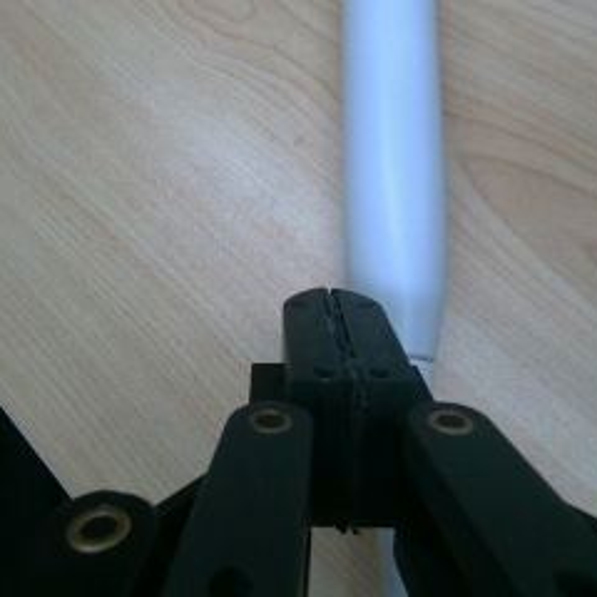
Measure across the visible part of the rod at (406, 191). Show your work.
Physical size ≈ 2.4 cm
Opposite edges: (345, 193), (442, 191)
Size in the image = sqrt((442 - 345)^2 + (193 - 191)^2) = 97 px
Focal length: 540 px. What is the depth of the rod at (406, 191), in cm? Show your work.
Depth = focal length * physical size / size in the image = 540 * 2.4 / 97 = 13.4 cm
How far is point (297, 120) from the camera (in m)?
0.16
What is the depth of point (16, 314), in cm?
15.3
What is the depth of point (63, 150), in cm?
16.7
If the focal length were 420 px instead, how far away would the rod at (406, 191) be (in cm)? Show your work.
Depth = focal length * physical size / size in the image = 420 * 2.4 / 97 = 10.4 cm
